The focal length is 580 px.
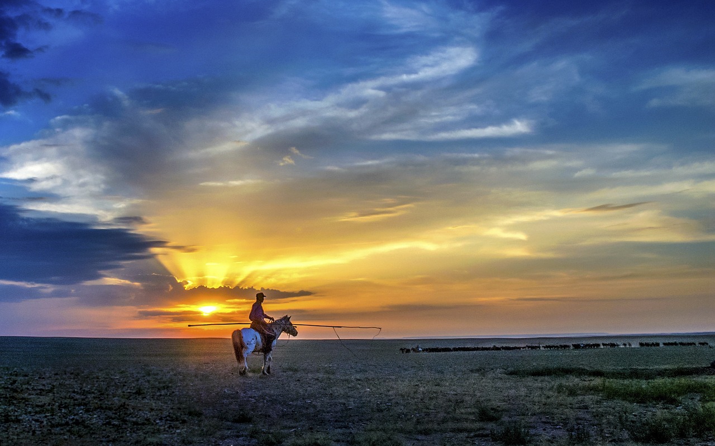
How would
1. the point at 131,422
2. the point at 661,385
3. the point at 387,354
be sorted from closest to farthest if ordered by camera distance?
the point at 131,422, the point at 661,385, the point at 387,354

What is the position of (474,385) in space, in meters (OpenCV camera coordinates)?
(5.49, 7.64, 27.06)

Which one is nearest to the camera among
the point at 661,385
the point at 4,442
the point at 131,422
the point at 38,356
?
the point at 4,442

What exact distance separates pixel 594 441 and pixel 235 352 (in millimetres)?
18035

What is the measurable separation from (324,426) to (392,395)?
6.85 meters

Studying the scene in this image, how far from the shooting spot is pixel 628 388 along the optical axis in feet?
77.6

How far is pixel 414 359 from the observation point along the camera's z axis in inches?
2319

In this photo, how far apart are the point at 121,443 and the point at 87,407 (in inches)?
162

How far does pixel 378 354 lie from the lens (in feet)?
245

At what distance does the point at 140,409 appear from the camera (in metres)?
17.8

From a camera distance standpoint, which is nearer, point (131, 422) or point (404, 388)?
point (131, 422)

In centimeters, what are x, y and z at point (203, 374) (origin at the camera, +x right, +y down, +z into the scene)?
(-790, 773, 2950)

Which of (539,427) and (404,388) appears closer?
(539,427)

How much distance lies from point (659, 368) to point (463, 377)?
635 inches

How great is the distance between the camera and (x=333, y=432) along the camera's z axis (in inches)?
626

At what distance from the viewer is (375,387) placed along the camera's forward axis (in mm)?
26141

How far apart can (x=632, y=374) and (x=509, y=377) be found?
24.4 ft

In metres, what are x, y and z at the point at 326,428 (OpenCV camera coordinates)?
(-0.88, 5.85, 16.39)

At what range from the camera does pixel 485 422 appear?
688 inches

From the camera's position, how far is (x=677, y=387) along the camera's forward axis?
76.7ft

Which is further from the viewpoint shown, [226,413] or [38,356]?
[38,356]

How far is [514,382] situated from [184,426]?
18.6 meters

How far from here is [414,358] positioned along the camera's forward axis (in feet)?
198
